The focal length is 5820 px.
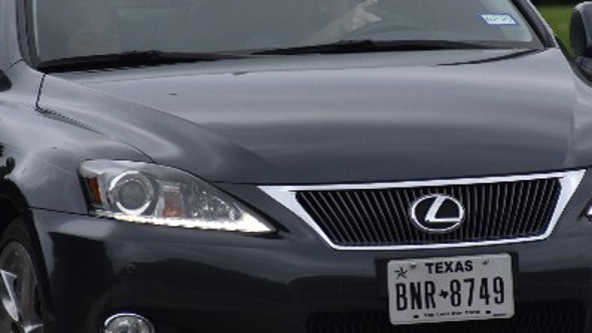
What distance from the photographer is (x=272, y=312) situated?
15.1 m

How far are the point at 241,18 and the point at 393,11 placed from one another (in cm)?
59

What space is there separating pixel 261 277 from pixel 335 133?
651 millimetres

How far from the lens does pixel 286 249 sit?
49.5ft

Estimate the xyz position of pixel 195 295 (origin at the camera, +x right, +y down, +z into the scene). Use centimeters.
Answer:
(-26, 33, 1515)

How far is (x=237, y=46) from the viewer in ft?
57.4

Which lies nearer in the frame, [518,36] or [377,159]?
[377,159]

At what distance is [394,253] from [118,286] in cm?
74

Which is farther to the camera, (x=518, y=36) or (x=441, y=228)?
(x=518, y=36)

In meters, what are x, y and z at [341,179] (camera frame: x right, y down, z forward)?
(0.12, 0.03, 15.24)

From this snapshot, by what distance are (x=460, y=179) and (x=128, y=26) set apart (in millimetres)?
2480

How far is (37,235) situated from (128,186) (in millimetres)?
345

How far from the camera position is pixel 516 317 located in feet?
50.4

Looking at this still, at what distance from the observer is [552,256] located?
15.3 m

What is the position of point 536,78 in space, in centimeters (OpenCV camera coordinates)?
(70, -26, 1687)

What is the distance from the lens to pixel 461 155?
1545 centimetres

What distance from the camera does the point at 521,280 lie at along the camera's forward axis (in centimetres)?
1523

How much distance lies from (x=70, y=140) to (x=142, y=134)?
0.79ft

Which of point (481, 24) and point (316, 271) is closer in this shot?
point (316, 271)

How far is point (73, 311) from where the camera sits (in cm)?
1539

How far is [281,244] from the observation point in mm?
15086
